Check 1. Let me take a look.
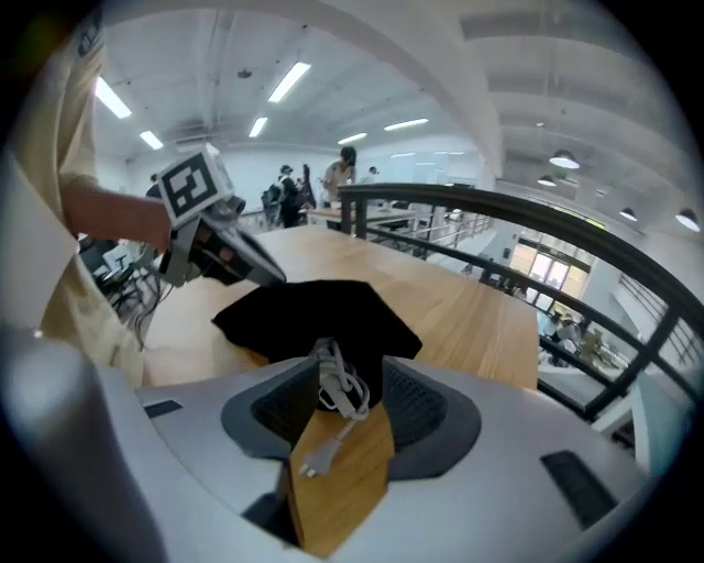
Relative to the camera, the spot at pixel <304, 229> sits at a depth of 38.0 inches.
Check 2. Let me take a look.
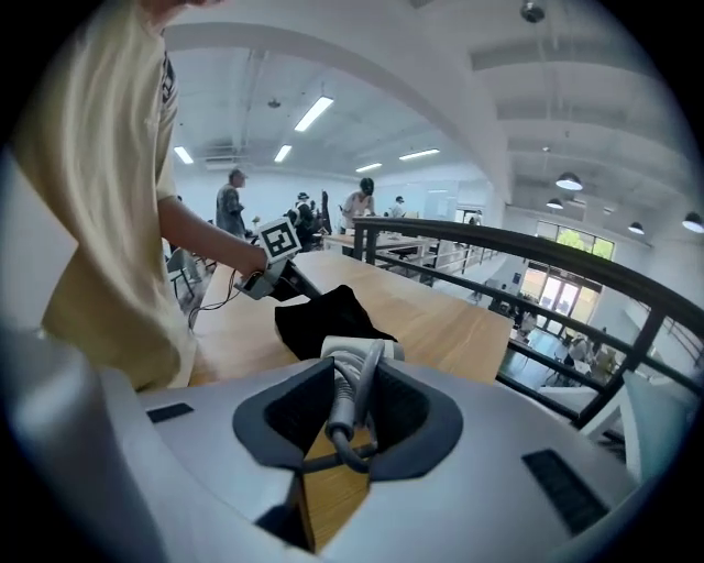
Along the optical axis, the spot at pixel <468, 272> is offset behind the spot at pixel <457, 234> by 94.8 inches.
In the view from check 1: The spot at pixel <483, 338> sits 9.9 inches from the camera.
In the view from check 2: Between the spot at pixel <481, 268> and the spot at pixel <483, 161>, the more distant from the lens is the spot at pixel <481, 268>.
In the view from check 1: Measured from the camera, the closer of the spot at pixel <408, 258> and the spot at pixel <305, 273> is the spot at pixel <305, 273>.
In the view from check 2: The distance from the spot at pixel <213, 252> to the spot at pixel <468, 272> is 149.8 inches.
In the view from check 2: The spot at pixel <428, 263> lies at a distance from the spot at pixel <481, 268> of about 102.1 inches.
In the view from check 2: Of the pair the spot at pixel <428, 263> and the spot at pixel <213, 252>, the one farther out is the spot at pixel <428, 263>.
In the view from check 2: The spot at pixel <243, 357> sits 11.0 inches from the camera.
